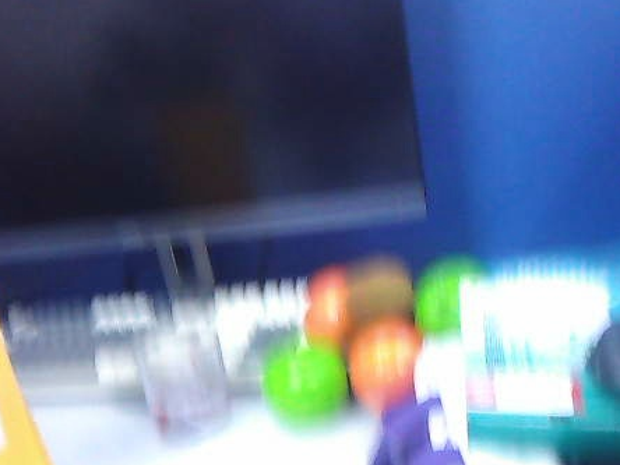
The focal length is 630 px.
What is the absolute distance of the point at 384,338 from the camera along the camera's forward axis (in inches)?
21.83

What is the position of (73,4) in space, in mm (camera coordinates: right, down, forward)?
(-221, -212, 611)

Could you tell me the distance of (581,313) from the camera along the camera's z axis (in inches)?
18.06

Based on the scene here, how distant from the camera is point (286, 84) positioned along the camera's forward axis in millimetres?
589

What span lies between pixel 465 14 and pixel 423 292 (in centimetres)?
29.5

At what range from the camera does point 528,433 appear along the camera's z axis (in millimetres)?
382

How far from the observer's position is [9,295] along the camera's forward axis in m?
0.85

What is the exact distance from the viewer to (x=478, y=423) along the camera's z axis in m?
0.39

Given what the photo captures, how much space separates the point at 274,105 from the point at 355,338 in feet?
0.76

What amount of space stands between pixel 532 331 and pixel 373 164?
0.22 meters

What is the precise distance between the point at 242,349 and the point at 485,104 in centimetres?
36.8

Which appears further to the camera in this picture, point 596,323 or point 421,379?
point 421,379

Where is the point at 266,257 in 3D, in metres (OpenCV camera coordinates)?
(-0.055, 0.032, 0.795)

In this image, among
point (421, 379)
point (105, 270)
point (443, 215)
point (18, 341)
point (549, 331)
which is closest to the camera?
point (549, 331)

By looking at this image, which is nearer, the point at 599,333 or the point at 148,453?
the point at 599,333

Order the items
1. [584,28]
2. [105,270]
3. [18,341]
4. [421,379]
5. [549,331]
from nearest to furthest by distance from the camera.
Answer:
[549,331] < [421,379] < [584,28] < [18,341] < [105,270]

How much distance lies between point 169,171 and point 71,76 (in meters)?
0.13

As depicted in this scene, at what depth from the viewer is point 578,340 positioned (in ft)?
1.41

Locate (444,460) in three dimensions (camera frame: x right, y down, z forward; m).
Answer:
(0.086, 0.145, 0.399)

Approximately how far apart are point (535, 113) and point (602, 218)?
13.9cm

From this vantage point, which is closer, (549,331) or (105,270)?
(549,331)

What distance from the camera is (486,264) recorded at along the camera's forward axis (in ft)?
2.41

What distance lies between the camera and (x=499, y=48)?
0.66 meters
